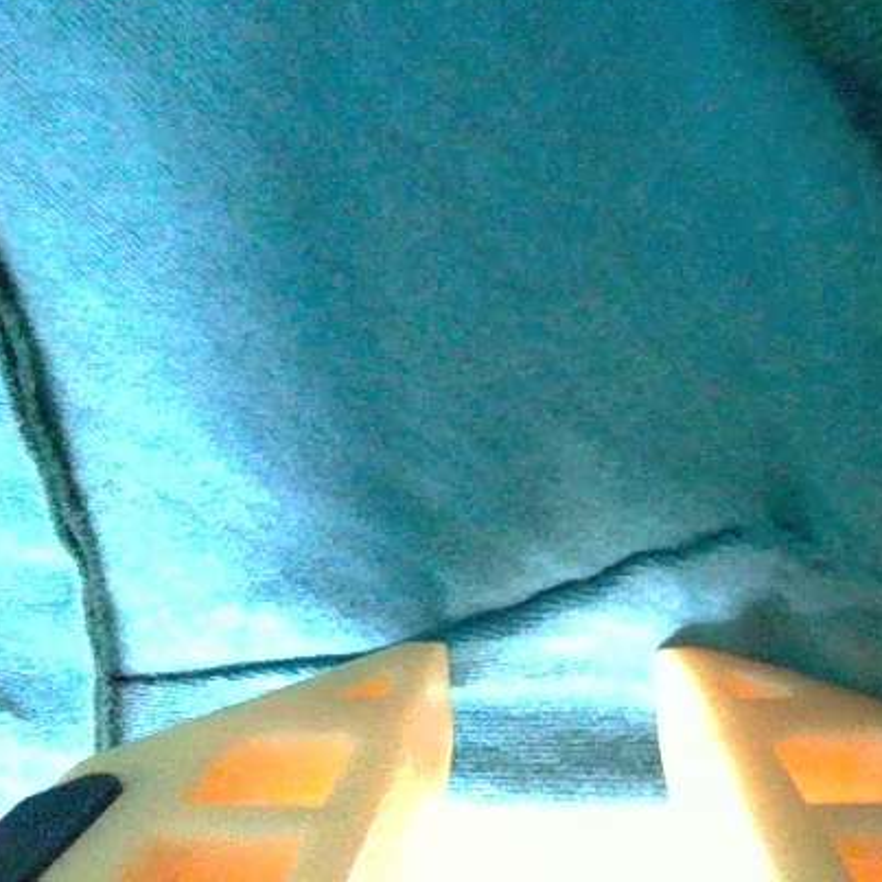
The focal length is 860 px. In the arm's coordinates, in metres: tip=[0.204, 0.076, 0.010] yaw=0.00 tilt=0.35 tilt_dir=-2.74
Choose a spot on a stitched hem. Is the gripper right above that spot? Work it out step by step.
Stitched hem: pixel (565, 565)
Going straight down, the gripper lands at: (558, 683)
Offset right in the picture ~ 0.001 m
Offset up in the picture ~ 0.018 m
Picture right, in the arm's axes = (cos(yaw), sin(yaw)) = (cos(0.00), sin(0.00)) = (1.000, 0.000)
Picture up, in the arm's axes = (-sin(yaw), cos(yaw)) = (0.000, 1.000)
Move = offset right * picture right + offset up * picture up = 0.001 * (1.000, 0.000) + 0.018 * (0.000, 1.000) = (0.001, 0.018) m
Goal = tip + move = (0.204, 0.076) + (0.001, 0.018) = (0.205, 0.094) m
Distance to move = sqrt(0.001**2 + 0.018**2) = 0.018 m
Lined up (within 0.02 m)? 0.018 < 0.02, so yes
